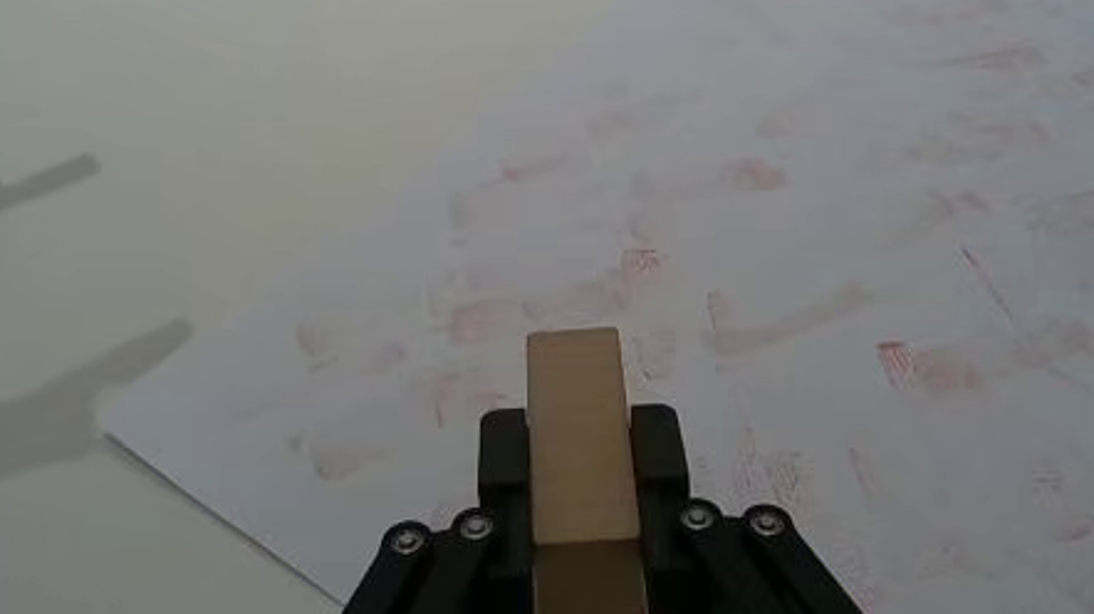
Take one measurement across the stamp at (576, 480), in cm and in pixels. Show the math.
Physical size ≈ 1.8 cm
Endpoints: (528, 483), (634, 477)
Size in the image = √((634 - 528)² + (483 - 477)²) = 106 px
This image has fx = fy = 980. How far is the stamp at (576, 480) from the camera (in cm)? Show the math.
Distance = focal length · physical size / size in the image = 980 · 1.8 / 106 = 16.6 cm
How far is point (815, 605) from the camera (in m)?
0.128
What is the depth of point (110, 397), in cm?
22.2
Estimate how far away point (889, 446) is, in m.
0.202
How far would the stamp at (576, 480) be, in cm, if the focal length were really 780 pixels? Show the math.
Distance = focal length · physical size / size in the image = 780 · 1.8 / 106 = 13.2 cm
